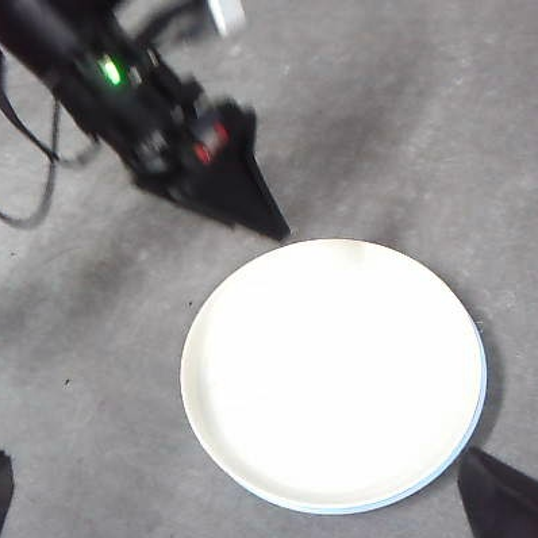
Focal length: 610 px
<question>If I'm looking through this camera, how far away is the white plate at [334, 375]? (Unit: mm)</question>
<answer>437 millimeters.</answer>
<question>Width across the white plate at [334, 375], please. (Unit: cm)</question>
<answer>20.7 centimeters.</answer>
